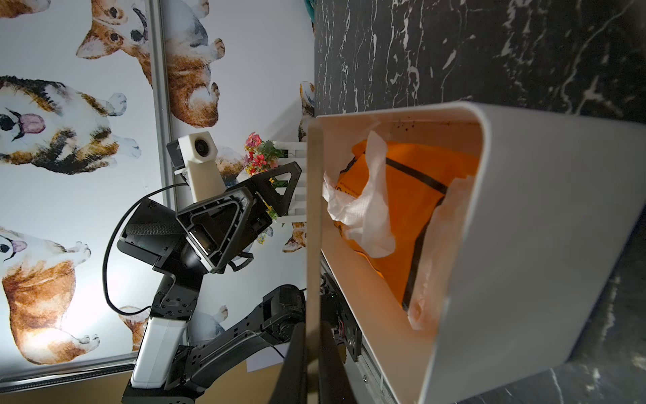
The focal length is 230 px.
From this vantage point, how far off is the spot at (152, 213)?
Looks like 30.2 cm.
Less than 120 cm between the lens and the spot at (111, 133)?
Yes
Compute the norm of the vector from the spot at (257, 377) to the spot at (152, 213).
That's roughly 83.9 cm.
